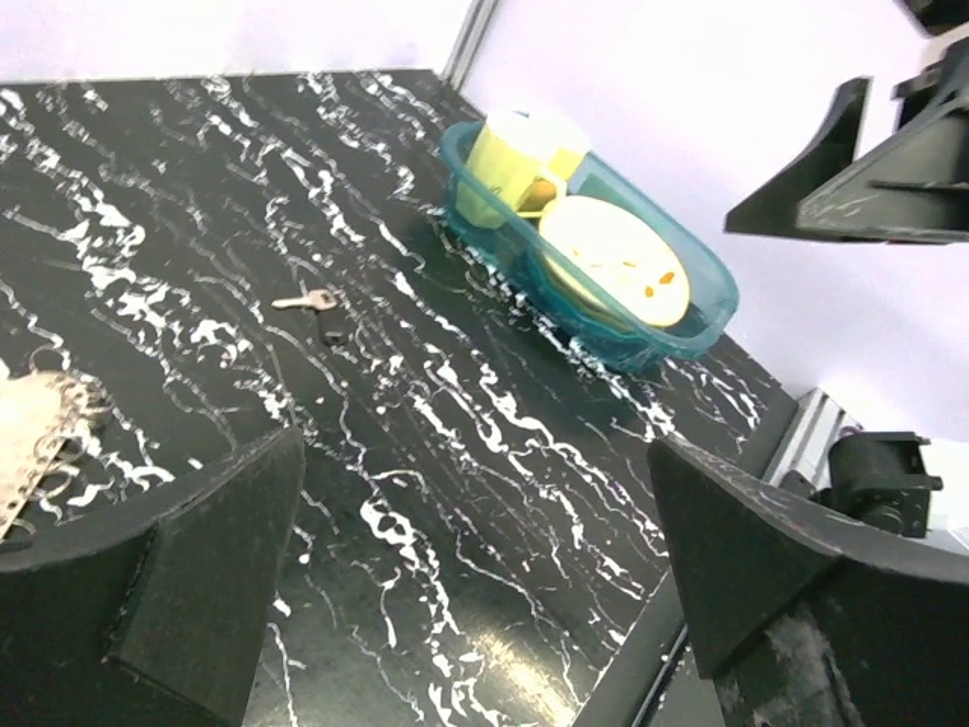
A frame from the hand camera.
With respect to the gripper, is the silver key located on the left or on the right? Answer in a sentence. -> Horizontally, the silver key is offset from the gripper to the left.
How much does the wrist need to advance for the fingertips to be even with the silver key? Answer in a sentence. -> To be level with the silver key, the gripper must still advance 29.8 cm.
